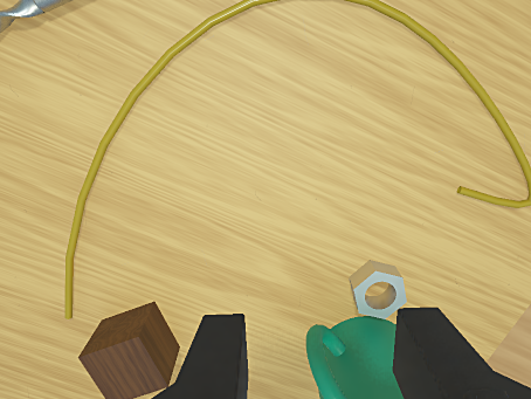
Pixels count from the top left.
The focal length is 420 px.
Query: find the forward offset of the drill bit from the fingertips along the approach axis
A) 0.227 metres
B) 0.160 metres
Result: B)
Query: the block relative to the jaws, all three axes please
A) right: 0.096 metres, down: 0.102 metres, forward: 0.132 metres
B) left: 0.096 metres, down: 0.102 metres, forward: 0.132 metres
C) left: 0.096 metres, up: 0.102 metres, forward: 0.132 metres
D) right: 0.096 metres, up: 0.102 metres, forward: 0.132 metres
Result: B)
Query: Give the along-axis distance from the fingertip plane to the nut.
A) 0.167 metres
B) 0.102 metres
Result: A)
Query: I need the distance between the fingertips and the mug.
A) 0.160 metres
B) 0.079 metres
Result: A)
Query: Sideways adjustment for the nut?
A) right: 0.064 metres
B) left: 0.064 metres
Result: A)
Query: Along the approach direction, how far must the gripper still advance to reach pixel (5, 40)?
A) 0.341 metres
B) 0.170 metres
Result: B)
